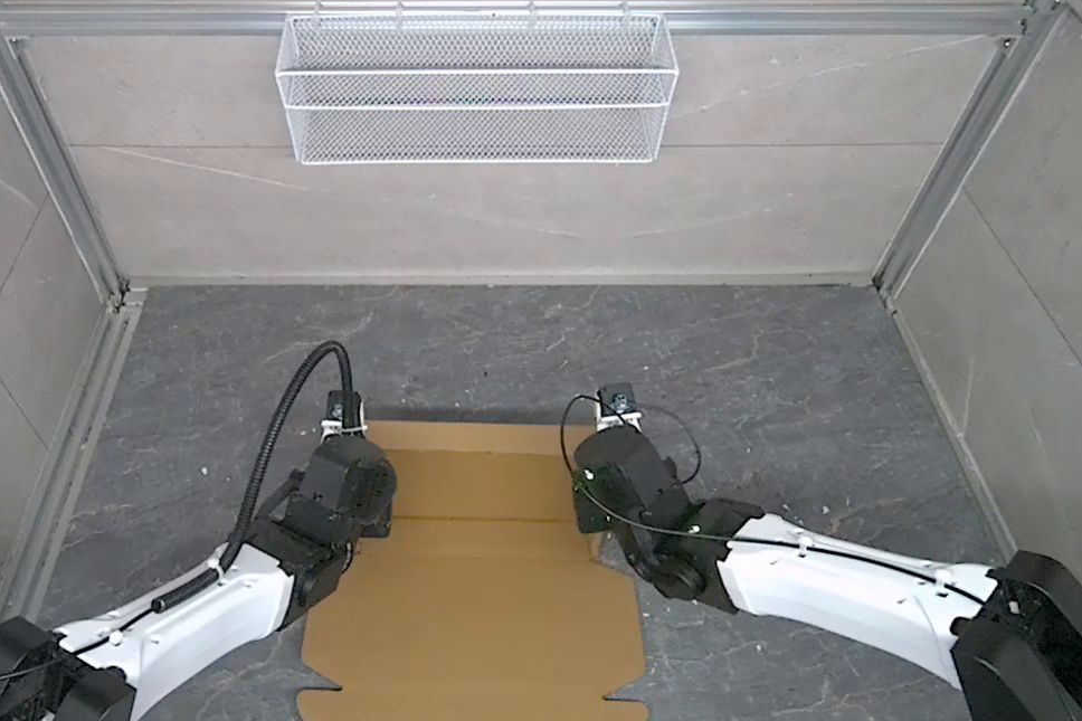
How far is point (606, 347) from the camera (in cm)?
116.3
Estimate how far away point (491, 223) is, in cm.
119.2
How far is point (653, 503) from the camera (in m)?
0.674
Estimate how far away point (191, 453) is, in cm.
104.2
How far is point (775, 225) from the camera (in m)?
1.208
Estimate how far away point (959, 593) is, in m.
0.487
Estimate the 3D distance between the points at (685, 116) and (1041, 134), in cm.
40.8
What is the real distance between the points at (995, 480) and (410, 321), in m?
0.816
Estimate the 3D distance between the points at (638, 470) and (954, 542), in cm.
54.6
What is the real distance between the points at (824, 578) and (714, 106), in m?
0.690
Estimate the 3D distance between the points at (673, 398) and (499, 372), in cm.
23.8
